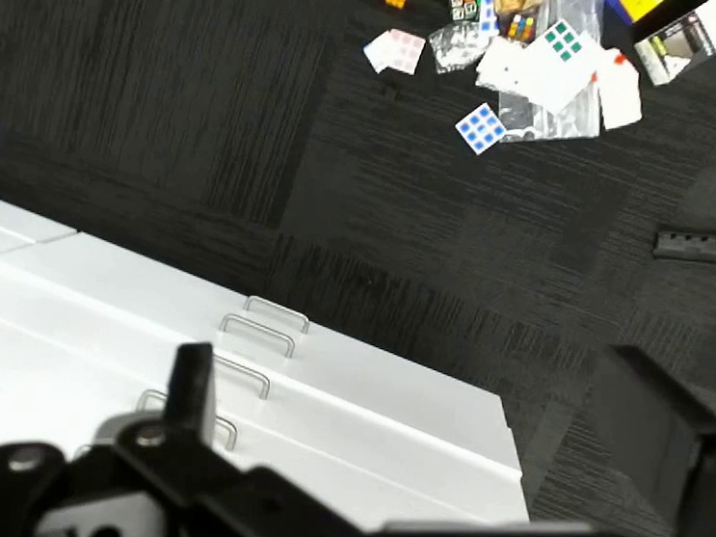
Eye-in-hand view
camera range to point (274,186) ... 128.7 cm
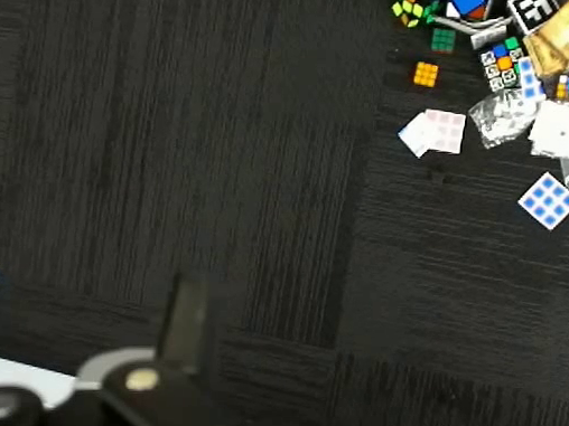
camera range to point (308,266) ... 129.5 cm
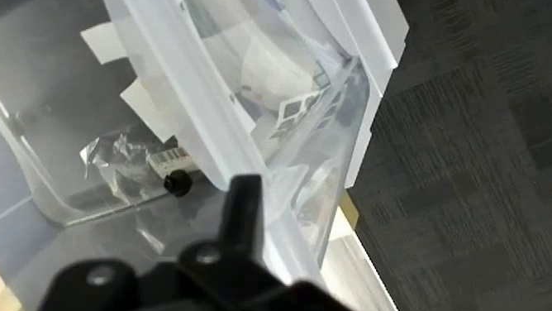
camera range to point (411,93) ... 146.3 cm
